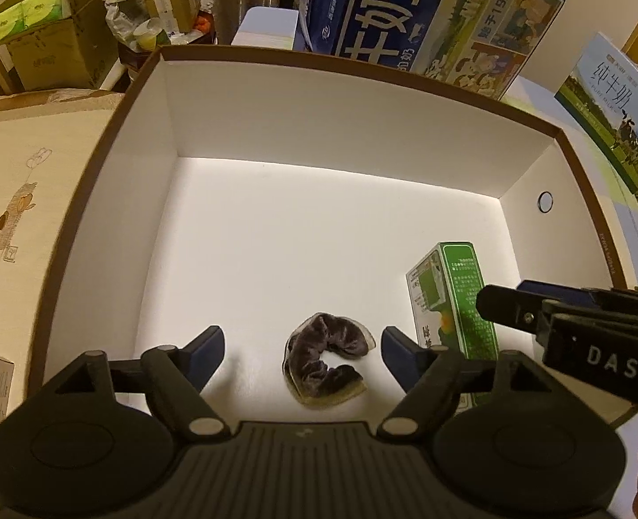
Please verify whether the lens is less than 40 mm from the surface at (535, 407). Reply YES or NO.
NO

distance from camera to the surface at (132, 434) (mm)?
Looks like 52 mm.

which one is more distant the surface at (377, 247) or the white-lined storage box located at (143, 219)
Farther: the surface at (377, 247)

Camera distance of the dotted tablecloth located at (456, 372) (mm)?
This photo doesn't show any dotted tablecloth.

